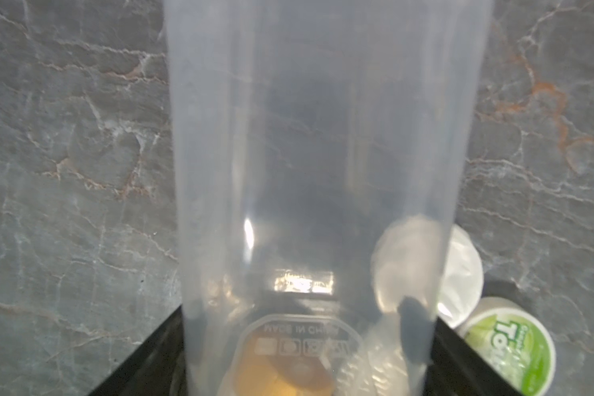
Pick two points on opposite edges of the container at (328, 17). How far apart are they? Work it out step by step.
Physical size ≈ 12.8 cm
Opposite edges: (174, 156), (463, 156)
Size in the image = 463 - 174 = 289 px
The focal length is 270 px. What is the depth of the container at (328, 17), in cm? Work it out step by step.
Distance = focal length * physical size / size in the image = 270 * 12.8 / 289 = 12.0 cm
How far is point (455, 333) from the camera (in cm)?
7.5
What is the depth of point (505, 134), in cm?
11.8
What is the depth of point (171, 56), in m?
0.116
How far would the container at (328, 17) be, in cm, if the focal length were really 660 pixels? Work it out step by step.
Distance = focal length * physical size / size in the image = 660 * 12.8 / 289 = 29.2 cm
